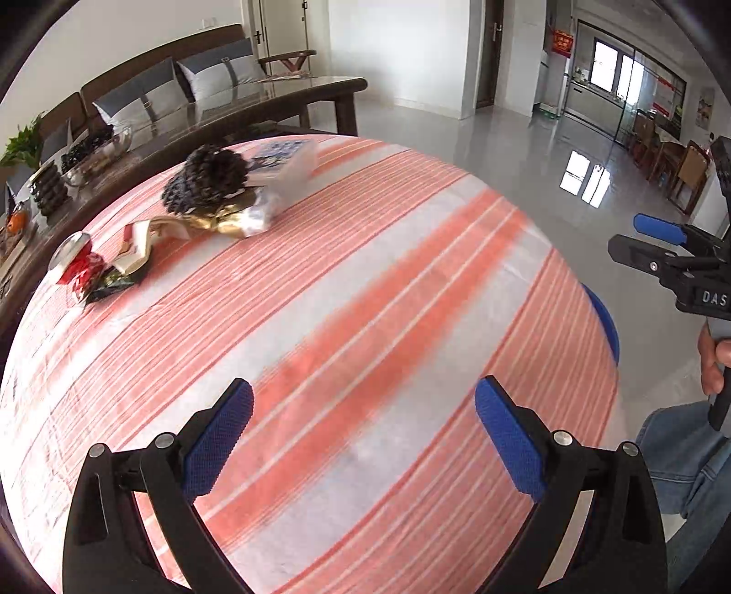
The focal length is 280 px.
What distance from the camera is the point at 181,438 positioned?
0.212 feet

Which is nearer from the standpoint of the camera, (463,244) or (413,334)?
(413,334)

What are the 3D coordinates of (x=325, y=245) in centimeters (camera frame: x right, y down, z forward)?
(-2.8, -4.2, 19.0)

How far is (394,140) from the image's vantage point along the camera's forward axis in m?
1.473

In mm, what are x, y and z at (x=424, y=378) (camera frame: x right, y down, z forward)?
(29, 35, 130)

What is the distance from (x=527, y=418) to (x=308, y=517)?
9.4 cm

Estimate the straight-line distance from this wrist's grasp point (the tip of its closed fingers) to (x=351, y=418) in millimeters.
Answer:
20

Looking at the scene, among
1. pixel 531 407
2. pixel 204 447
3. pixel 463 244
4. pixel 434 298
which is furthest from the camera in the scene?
pixel 463 244

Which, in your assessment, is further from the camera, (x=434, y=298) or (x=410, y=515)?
(x=434, y=298)

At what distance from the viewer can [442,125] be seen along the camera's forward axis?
1.712 m

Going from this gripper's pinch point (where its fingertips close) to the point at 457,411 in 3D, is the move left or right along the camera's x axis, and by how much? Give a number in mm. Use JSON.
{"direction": "right", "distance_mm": 43}

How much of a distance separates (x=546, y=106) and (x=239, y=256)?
4390mm

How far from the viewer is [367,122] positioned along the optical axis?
5.665 feet

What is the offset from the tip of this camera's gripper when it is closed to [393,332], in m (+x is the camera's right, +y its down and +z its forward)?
(0.015, -0.021, 0.016)

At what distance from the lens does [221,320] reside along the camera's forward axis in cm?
15.4

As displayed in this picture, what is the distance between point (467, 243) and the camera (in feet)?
0.619

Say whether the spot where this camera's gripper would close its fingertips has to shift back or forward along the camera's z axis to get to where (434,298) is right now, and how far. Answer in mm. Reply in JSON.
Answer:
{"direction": "forward", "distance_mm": 29}

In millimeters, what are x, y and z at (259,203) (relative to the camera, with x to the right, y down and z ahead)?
(-72, -70, 174)

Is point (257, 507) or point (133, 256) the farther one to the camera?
point (133, 256)

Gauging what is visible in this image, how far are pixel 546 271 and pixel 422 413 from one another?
13.9cm

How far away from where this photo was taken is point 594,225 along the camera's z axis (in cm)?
101.0

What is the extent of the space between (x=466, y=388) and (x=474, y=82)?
8.525 ft

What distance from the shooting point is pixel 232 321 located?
0.503 ft

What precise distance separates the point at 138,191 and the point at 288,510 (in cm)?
46.8

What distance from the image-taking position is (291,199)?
23.1 cm

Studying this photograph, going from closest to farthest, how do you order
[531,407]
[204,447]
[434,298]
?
[204,447]
[531,407]
[434,298]

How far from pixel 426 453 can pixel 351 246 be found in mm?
137
